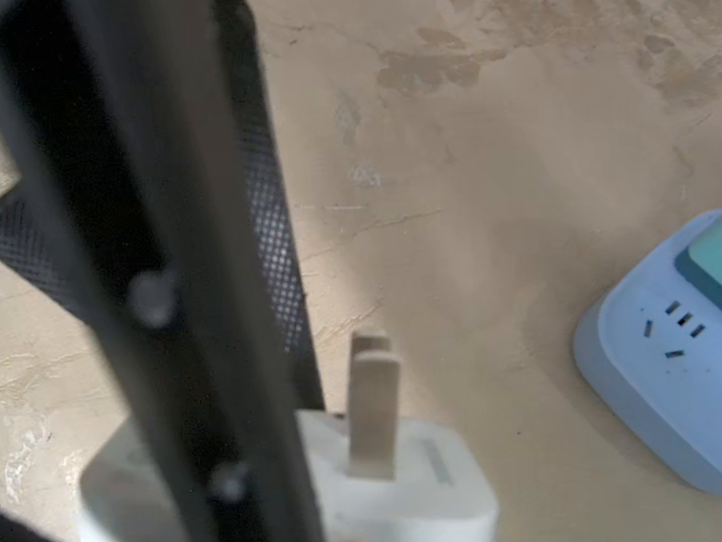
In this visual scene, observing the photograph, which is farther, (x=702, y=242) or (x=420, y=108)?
(x=420, y=108)

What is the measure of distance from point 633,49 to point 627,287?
0.508 ft

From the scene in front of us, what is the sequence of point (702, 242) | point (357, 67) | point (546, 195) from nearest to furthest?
point (702, 242), point (546, 195), point (357, 67)

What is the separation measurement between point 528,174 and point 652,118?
73mm

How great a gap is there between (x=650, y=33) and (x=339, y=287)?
0.226 metres

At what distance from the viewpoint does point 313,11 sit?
354mm

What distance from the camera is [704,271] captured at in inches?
9.81

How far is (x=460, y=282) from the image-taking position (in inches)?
11.32

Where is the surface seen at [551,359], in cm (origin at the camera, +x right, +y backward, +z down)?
(8.8, -27.4, 4.2)

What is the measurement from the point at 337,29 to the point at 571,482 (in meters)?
0.269

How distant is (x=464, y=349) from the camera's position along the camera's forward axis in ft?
0.898

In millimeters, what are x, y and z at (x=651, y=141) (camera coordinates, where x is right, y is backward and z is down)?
(148, -325, -61)

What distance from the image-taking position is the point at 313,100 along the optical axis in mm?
328

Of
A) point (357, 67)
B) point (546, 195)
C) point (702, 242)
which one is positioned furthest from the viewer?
point (357, 67)

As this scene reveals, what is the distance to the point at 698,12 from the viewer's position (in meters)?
0.360

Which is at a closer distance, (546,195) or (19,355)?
(19,355)

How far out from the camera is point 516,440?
25.8 cm

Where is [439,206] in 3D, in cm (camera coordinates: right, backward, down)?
(3.8, -30.4, -3.0)

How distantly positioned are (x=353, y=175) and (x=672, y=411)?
18.1 centimetres

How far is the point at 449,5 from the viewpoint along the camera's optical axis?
359 mm

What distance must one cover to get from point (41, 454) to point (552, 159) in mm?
302

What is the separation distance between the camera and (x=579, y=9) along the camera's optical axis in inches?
14.13

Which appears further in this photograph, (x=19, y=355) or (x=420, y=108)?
(x=420, y=108)
